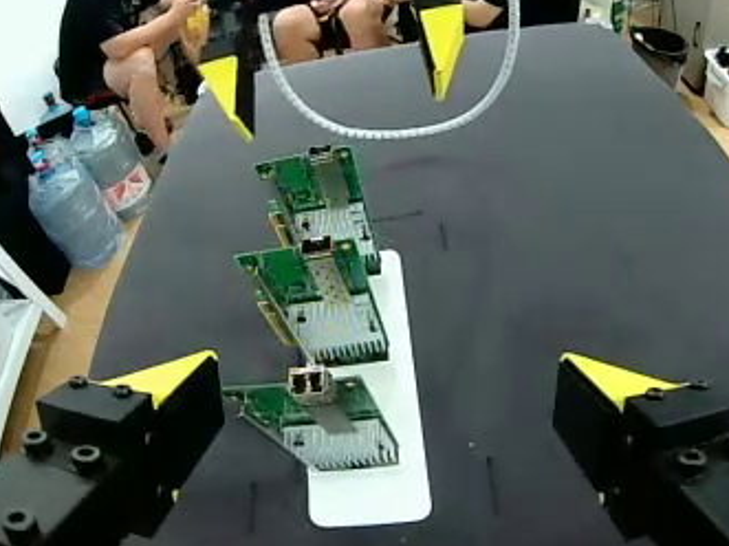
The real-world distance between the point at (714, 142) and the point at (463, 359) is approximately 391 mm.
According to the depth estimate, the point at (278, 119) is 591 mm from the camera.
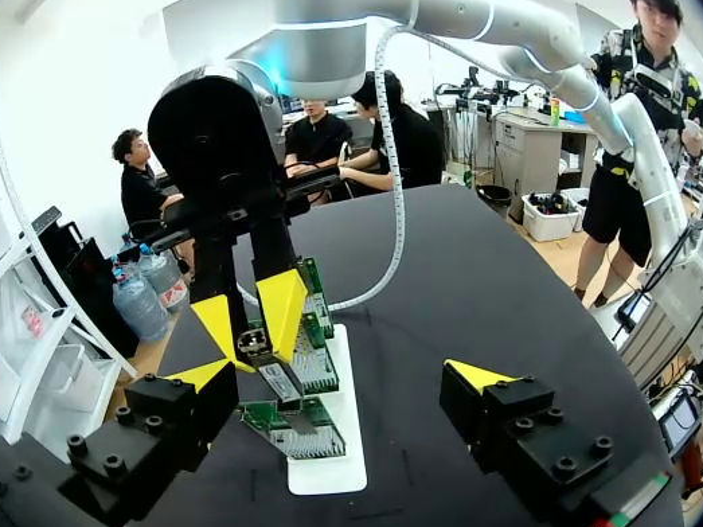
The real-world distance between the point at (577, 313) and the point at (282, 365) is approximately 430 mm.
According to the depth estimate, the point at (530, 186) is 1669 mm from the camera.
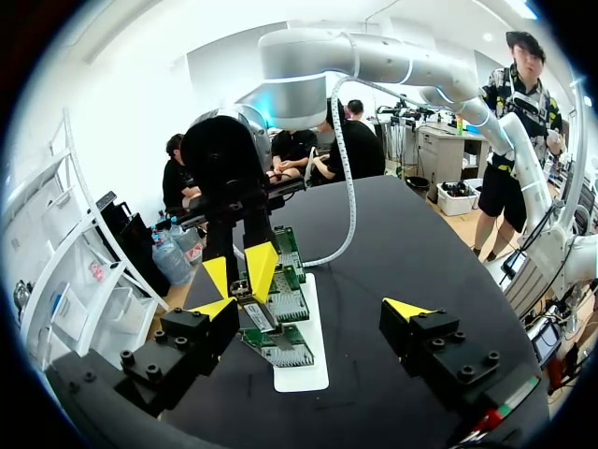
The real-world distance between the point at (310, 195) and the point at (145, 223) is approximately 1985 mm.
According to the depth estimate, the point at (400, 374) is 203 mm from the camera.
